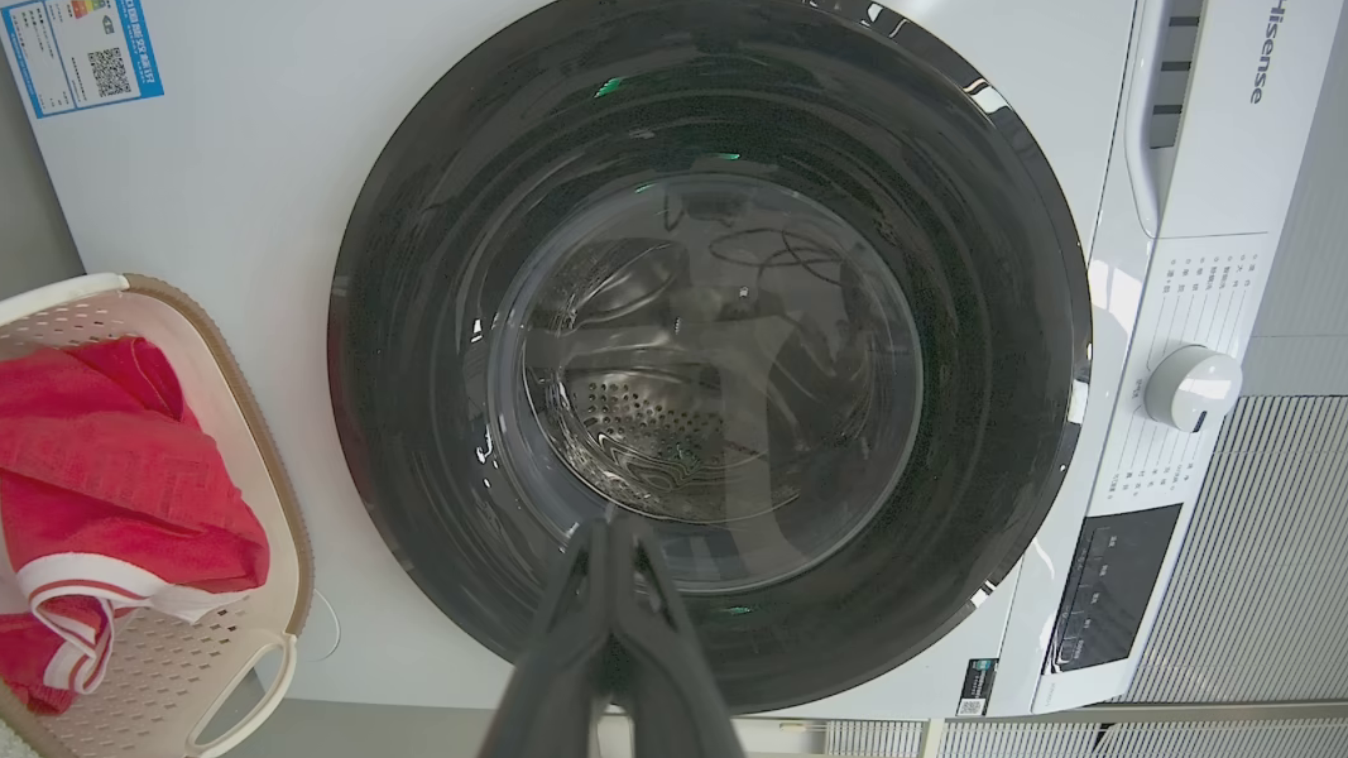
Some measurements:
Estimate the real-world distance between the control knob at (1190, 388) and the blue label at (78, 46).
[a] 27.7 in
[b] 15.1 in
[a]

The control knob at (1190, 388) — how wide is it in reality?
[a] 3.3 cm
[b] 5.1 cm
[b]

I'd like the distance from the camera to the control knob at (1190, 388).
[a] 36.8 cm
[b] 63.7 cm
[a]

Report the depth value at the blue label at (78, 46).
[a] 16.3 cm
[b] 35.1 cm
[b]

